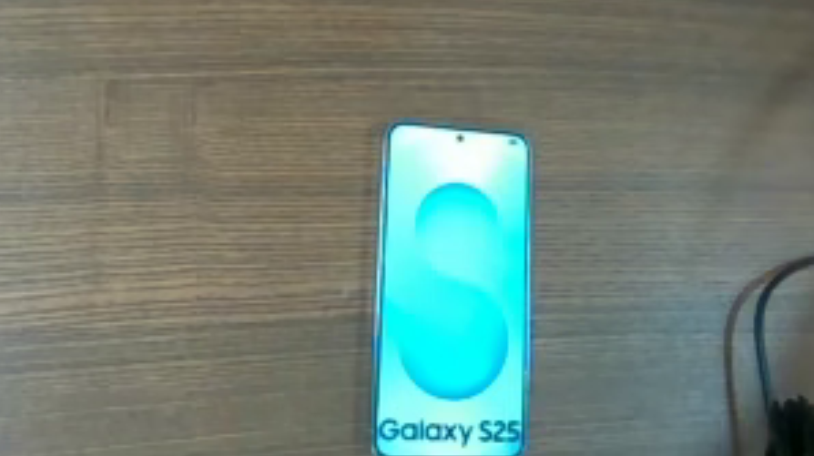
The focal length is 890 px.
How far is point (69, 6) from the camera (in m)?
0.379
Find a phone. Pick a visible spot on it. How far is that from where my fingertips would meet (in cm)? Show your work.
Where the fingertips would meet: pixel (364, 443), depth ~ 9.5 cm
Phone: pixel (454, 228), depth ~ 39.9 cm
Ahead = object depth - fingertip depth = 39.9 - 9.5 = 30.4 cm
Right of the fingertips ~ 3.8 cm
Down from the fingertips ~ 1.0 cm
Total distance = sqrt(ahead**2 + right**2 + down**2) = sqrt(30.4**2 + 3.8**2 + 1.0**2) = 30.7 cm
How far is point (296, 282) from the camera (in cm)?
38.3
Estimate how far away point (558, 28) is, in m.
0.442
